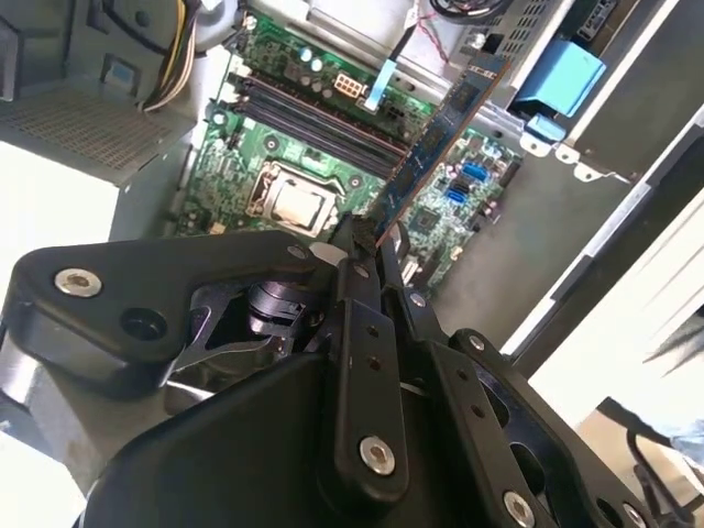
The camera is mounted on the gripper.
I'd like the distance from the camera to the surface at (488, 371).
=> 105 millimetres
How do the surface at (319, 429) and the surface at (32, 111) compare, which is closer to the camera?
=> The surface at (319, 429)
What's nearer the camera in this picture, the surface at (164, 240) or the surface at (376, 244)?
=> The surface at (164, 240)
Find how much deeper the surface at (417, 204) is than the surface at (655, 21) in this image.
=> 191 millimetres
